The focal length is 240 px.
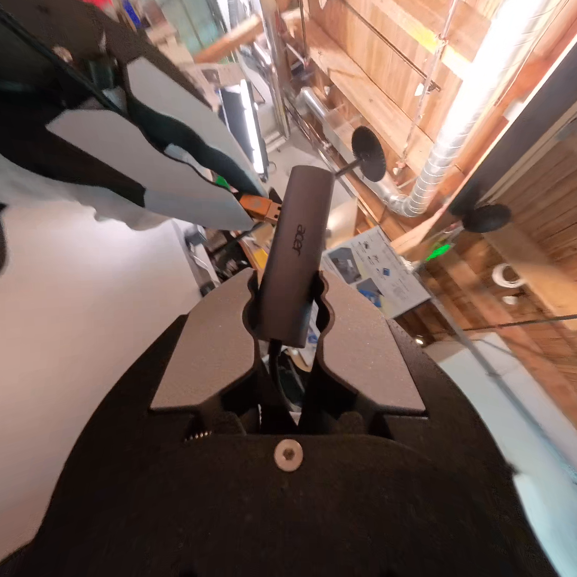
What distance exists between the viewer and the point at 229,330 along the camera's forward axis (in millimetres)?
86

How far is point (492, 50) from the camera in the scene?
1425mm

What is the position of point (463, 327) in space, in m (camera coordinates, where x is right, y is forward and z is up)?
(3.540, 4.903, -0.782)

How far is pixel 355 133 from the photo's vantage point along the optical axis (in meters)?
1.78

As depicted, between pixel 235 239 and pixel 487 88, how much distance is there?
1.98m

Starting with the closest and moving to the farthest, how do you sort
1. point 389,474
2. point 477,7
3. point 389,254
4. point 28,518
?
point 389,474, point 28,518, point 389,254, point 477,7

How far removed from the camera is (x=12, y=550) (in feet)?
0.56

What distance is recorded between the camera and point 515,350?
3.59 m

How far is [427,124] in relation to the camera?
3.17 m

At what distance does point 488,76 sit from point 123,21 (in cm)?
470.3

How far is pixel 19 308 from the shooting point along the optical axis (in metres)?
0.25

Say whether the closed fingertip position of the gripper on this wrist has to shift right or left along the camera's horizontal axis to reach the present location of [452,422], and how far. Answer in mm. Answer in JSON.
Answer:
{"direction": "right", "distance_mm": 41}

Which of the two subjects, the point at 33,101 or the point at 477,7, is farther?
the point at 477,7

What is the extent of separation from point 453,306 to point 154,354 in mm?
6008

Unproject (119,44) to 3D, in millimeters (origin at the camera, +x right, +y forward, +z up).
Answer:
(-85, 121, 122)

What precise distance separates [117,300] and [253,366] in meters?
0.41

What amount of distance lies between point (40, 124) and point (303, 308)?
133 mm

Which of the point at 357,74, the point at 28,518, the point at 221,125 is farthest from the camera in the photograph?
the point at 357,74

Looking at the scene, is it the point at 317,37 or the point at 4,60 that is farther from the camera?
the point at 317,37

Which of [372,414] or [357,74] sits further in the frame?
[357,74]

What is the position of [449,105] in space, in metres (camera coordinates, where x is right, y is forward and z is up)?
(1.827, 2.743, 2.072)

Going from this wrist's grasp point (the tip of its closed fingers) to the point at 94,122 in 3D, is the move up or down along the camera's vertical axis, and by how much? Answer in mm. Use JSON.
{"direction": "up", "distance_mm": 64}

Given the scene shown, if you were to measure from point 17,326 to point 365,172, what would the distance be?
2.11 meters

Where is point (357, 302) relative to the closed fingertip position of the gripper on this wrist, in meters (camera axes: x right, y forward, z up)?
(0.029, -0.043, -0.014)

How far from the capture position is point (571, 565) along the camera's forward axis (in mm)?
3404

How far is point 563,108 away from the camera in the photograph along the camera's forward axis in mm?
1452

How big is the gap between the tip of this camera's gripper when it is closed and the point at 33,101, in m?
0.13
